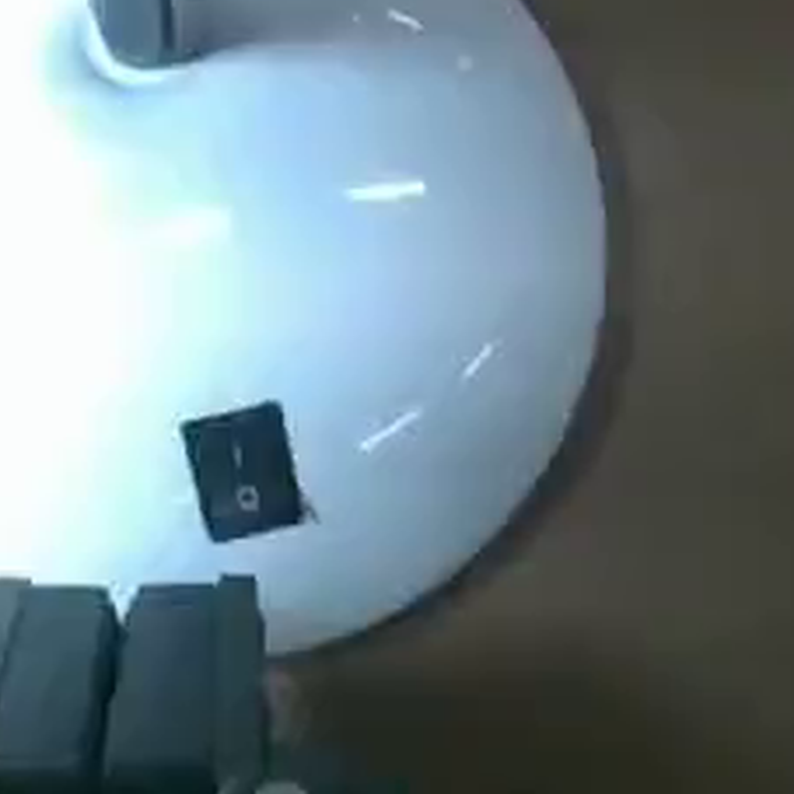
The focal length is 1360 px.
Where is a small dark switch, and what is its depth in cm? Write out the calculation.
Pixel: (243, 473)
Endpoints: (229, 410), (257, 533)
Apparent span = √((257 - 229)² + (533 - 410)²) = 126 px
Actual span ≈ 2.0 cm
Distance = focal length × actual span / apparent span = 1360 × 2.0 / 126 = 21.6 cm
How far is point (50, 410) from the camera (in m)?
0.222
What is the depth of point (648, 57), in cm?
23.8
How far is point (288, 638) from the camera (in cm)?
22.3
